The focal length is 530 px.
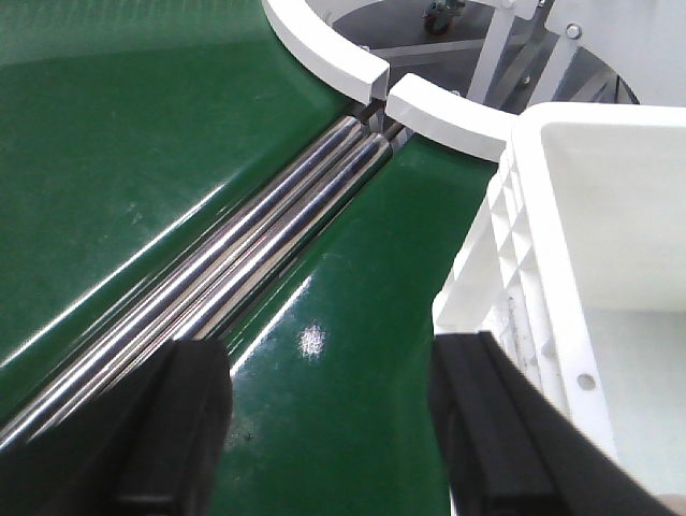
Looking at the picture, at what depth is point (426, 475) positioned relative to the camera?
15.27 inches

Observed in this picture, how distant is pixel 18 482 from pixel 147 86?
60.8 cm

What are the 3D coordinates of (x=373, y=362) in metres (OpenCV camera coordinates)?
(0.024, 0.083, 0.427)

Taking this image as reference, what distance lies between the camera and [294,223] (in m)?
0.501

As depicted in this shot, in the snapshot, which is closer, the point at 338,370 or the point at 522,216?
the point at 522,216

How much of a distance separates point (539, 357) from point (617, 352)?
0.813ft

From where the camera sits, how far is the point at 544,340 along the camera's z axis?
0.751 ft

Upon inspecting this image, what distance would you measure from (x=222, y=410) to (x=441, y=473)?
0.322m

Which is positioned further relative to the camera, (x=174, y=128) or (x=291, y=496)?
(x=174, y=128)

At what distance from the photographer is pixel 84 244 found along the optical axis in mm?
489

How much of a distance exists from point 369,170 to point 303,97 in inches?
5.10

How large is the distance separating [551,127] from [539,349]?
0.383 ft

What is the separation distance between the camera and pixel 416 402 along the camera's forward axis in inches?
16.26

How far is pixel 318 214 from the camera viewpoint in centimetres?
51.0

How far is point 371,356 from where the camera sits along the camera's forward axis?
43.0cm

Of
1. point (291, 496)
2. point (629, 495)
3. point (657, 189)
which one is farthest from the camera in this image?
point (291, 496)

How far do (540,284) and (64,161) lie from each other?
0.488 metres

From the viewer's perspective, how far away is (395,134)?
573 millimetres

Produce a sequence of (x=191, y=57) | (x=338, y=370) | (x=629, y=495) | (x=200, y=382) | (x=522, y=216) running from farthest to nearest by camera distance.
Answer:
(x=191, y=57) > (x=338, y=370) > (x=522, y=216) > (x=200, y=382) > (x=629, y=495)

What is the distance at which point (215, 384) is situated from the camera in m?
0.100

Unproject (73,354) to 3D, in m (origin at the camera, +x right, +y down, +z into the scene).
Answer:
(-0.221, 0.079, 0.439)

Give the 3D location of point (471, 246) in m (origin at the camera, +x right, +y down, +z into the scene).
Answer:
(0.084, -0.007, 0.349)

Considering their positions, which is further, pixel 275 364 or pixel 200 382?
pixel 275 364
